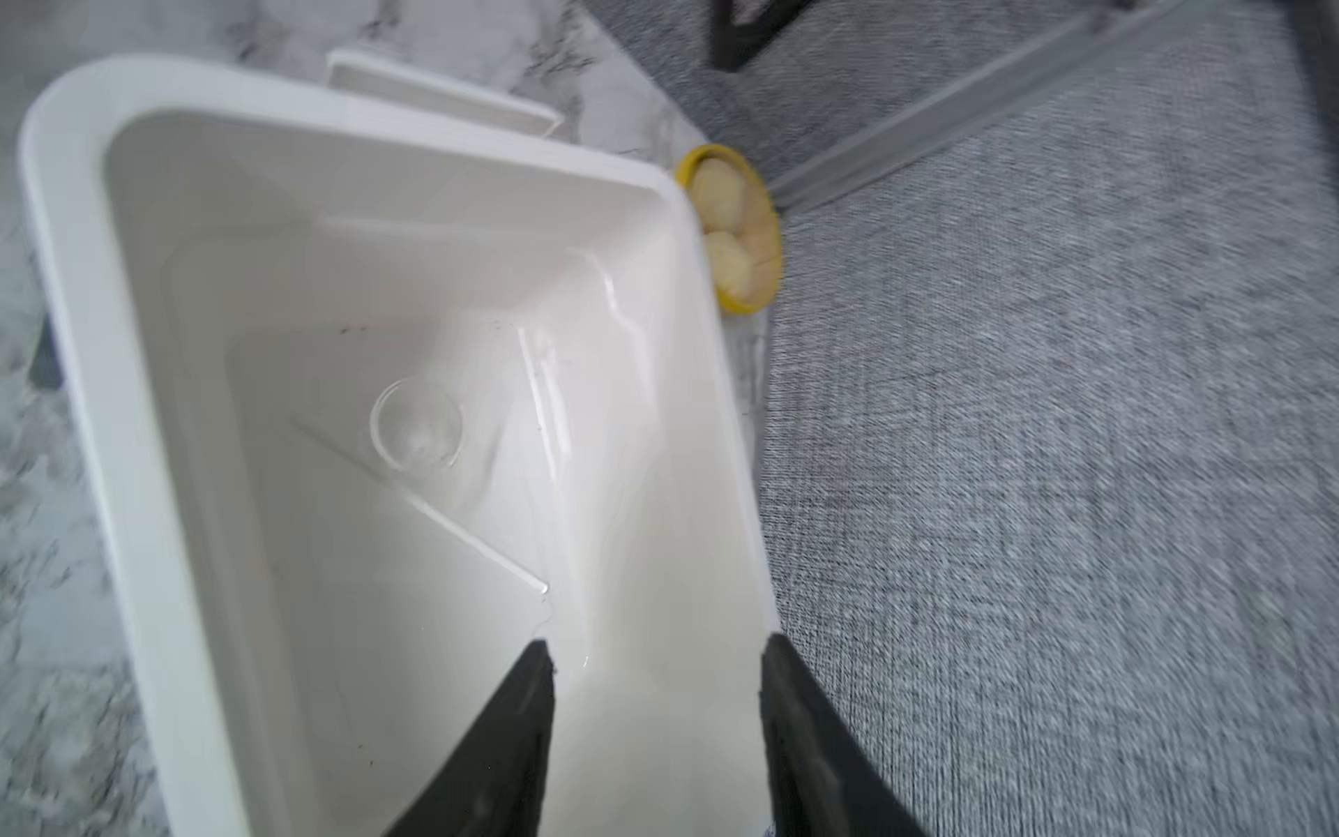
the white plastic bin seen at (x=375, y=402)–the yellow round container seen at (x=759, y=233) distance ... 42.4 cm
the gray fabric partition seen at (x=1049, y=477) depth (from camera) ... 40.0 cm
